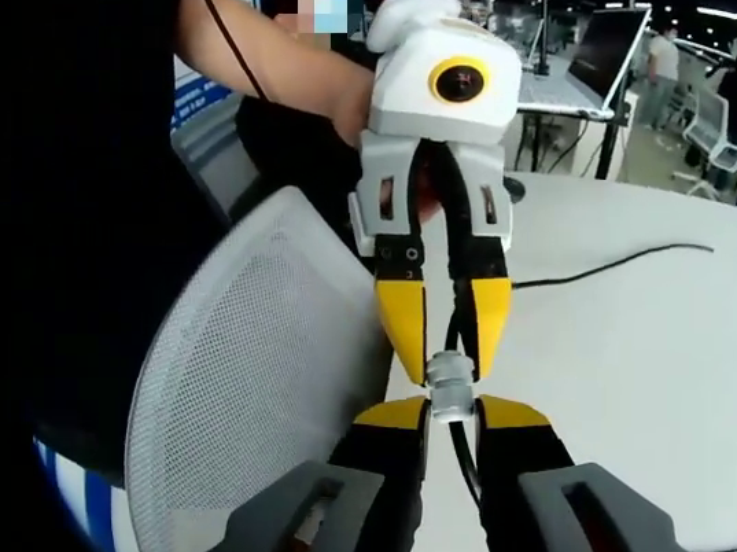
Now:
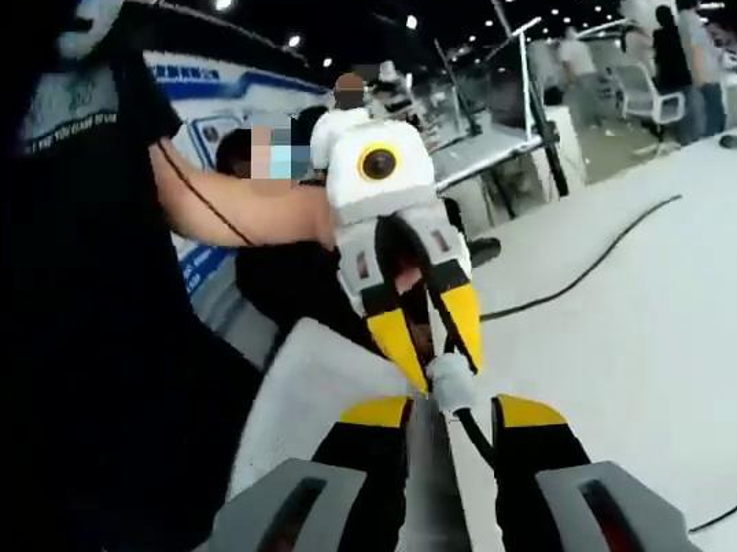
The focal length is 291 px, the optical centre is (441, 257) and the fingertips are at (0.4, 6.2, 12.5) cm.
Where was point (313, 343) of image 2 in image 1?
[289, 217]
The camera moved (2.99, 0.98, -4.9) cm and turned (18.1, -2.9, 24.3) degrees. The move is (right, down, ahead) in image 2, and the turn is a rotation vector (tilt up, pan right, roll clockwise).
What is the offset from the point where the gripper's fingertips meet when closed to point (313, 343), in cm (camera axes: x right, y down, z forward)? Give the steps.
In image 1: (289, 217)
Lens distortion: too large to triangulate
Depth ≈ 32.5 cm
Right of the camera ≈ -15.8 cm
Down from the camera ≈ 10.8 cm
Offset = (right, down, depth) - fingertips = (-15.8, 10.8, 32.5) - (0.4, 6.2, 12.5) = (-16.2, 4.6, 20.0) cm
Would closing now pinch that exact spot? no
